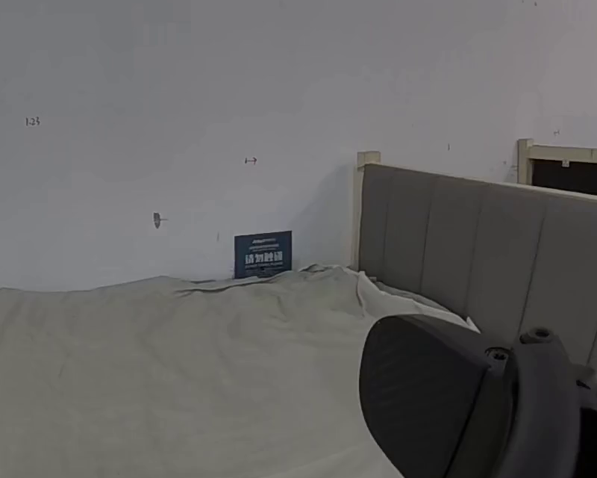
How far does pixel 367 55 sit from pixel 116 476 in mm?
1250

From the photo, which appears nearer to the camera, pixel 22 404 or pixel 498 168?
pixel 22 404

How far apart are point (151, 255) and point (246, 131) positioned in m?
0.44

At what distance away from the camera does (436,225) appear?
93.6cm

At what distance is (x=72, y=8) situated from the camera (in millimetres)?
881

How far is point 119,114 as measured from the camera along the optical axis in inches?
39.87

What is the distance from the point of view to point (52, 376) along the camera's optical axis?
0.64m

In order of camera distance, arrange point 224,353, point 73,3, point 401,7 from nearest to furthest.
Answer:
point 224,353 → point 73,3 → point 401,7

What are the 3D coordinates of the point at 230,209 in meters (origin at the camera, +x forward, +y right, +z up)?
(1.203, -0.190, 0.083)

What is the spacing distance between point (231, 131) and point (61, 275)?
632 mm

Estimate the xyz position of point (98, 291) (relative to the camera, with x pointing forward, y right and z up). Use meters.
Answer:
(1.041, -0.511, -0.159)

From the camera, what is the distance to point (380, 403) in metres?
0.10

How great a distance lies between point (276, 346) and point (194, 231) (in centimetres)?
48.7

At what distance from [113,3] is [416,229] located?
0.97m

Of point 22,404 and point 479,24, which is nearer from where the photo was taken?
point 22,404

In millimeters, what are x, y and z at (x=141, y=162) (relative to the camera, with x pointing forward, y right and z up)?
(1070, -418, 199)

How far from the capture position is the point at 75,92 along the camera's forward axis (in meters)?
0.95

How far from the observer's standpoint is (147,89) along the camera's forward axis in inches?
40.34

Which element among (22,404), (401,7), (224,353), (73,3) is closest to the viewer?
(22,404)

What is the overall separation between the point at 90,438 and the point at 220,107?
888 millimetres

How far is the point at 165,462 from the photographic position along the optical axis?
0.51m

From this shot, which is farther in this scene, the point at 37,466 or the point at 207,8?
the point at 207,8

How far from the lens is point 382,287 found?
1.09 metres
